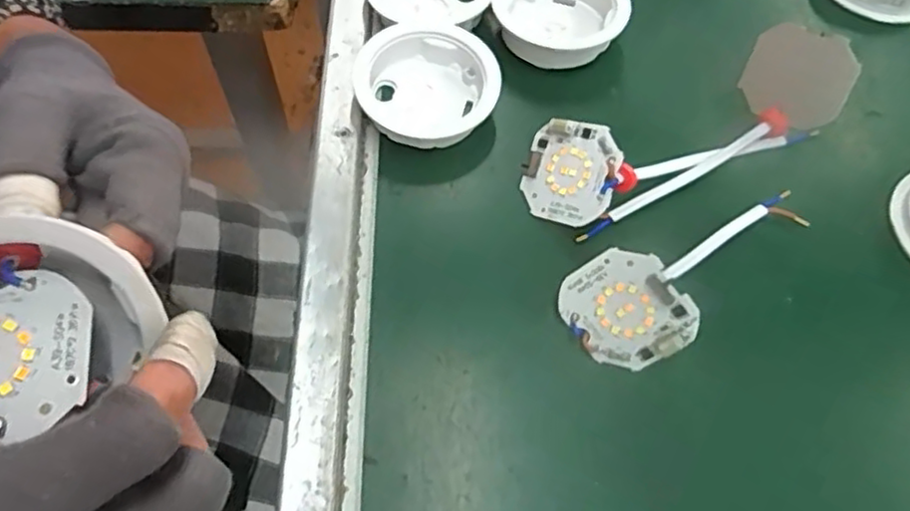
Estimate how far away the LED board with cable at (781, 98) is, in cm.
31.8
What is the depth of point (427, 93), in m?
0.33
